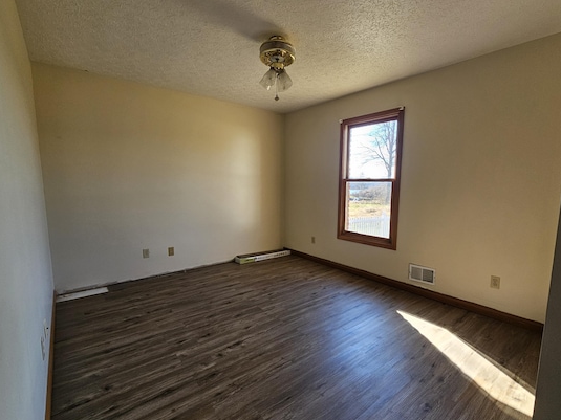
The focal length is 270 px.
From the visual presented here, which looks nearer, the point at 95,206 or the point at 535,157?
the point at 535,157

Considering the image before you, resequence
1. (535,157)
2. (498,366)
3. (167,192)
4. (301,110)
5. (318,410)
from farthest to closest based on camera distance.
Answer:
(301,110) → (167,192) → (535,157) → (498,366) → (318,410)

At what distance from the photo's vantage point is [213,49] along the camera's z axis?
2.48 m

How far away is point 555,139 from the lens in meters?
2.09

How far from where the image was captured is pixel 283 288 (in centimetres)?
325

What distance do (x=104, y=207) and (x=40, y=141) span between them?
86 cm

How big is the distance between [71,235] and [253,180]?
2470 mm

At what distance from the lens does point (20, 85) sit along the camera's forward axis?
6.34 ft

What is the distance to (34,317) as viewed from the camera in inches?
58.3

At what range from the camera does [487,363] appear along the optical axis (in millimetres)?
1839

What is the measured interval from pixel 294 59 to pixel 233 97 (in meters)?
1.68

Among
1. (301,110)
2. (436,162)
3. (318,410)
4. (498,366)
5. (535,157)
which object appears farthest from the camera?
(301,110)

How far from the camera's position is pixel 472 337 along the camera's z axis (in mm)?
2161

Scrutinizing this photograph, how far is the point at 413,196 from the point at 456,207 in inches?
18.2

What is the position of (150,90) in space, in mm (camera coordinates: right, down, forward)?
(-1600, -1478, 3474)

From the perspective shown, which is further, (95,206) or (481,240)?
(95,206)

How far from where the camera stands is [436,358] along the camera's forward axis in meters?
1.90

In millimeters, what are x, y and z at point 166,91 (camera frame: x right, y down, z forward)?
(-1450, -1512, 3576)

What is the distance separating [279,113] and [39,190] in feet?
11.2

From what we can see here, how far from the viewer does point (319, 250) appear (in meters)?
4.32

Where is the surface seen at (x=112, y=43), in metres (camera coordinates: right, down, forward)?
(-1.43, -1.43, 2.43)

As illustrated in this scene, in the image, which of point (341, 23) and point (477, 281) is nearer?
point (341, 23)

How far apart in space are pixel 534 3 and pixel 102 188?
420 cm
